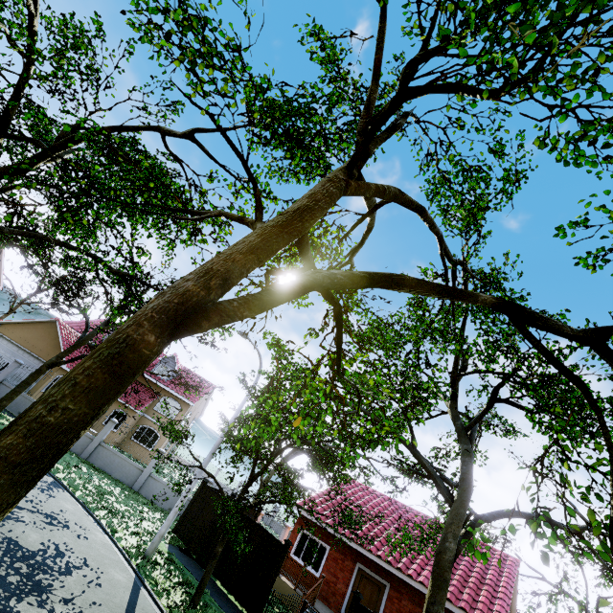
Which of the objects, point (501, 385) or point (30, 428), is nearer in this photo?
point (30, 428)

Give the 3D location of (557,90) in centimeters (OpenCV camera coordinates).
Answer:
(353, -303, 430)

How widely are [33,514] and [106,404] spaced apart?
11.1 meters

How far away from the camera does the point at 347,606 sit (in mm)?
14508

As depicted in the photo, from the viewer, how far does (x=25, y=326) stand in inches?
976

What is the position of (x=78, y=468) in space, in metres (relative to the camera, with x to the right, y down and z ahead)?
(-12.15, 8.63, 16.30)

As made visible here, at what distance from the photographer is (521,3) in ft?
10.4

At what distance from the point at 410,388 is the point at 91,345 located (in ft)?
65.1

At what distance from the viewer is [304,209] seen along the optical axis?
3992 millimetres

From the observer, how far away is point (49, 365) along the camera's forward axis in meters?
18.0

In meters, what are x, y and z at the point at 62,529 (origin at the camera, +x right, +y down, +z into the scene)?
(-7.80, 7.13, 9.81)

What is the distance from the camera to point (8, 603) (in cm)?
602

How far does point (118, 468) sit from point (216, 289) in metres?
21.3

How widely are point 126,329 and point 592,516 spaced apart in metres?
5.73

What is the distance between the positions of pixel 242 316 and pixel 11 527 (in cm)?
1062

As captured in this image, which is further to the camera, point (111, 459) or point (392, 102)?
point (111, 459)

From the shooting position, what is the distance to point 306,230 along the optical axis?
4105 mm

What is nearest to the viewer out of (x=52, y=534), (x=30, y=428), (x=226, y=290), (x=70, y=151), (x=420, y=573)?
(x=30, y=428)

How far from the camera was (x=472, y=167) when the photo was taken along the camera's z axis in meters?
8.90

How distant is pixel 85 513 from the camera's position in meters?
11.9

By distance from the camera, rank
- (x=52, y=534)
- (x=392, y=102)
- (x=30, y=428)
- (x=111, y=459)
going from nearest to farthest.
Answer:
1. (x=30, y=428)
2. (x=392, y=102)
3. (x=52, y=534)
4. (x=111, y=459)

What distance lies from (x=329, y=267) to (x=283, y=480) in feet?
24.7

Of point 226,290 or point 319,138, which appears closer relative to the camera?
point 226,290
